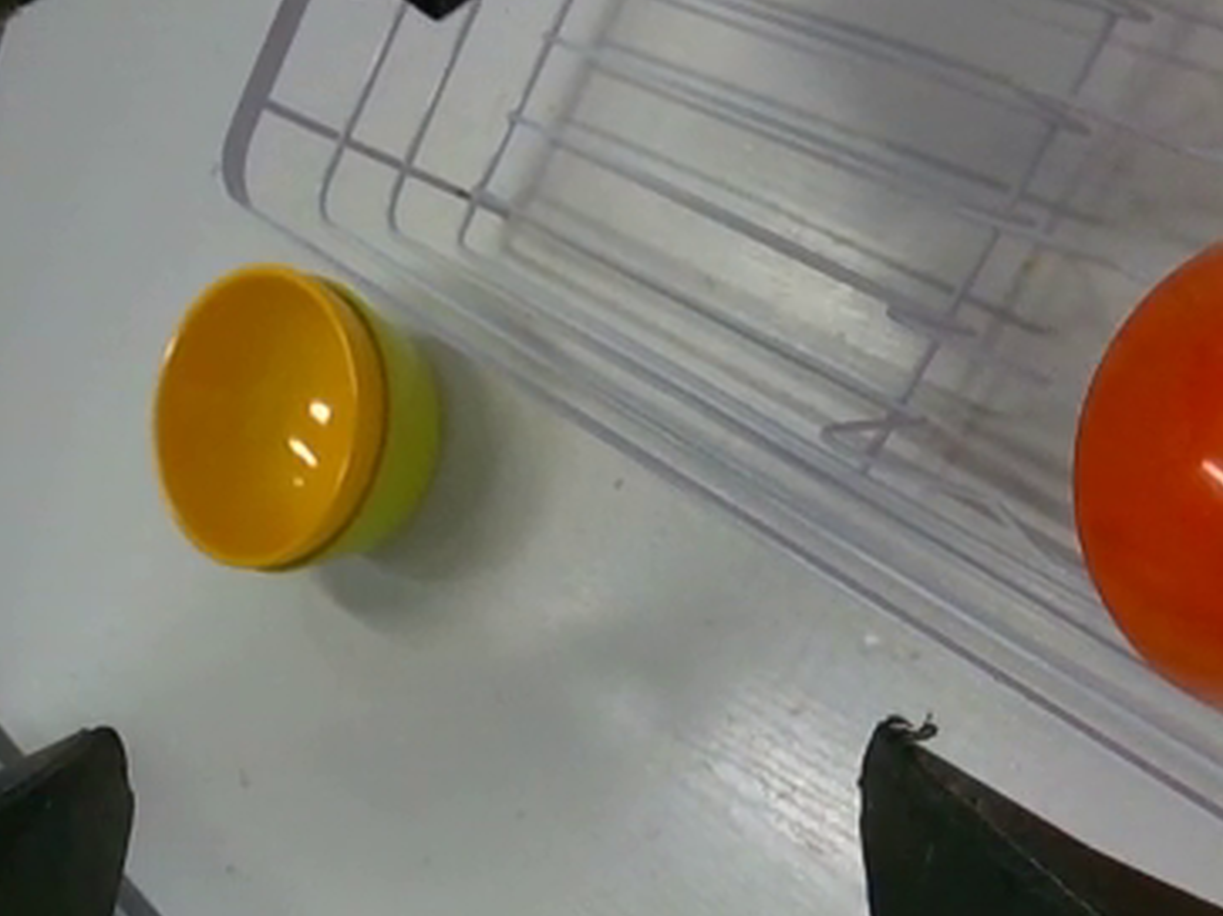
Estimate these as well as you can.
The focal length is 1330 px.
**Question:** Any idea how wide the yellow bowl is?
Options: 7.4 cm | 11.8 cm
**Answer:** 11.8 cm

